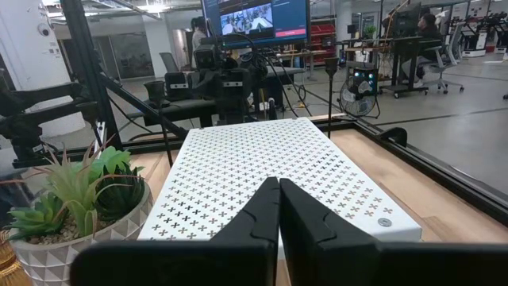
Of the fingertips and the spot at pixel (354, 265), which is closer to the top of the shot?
the fingertips

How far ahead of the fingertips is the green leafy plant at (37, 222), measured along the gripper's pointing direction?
0.099 m

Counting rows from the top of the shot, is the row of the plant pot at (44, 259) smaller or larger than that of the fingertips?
larger

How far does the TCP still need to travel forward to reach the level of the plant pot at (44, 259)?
0.079 m

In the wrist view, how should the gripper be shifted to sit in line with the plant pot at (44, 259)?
0.196 m left, then 0.119 m down

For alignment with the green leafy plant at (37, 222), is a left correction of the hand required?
yes

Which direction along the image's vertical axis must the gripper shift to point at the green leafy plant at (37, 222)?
down

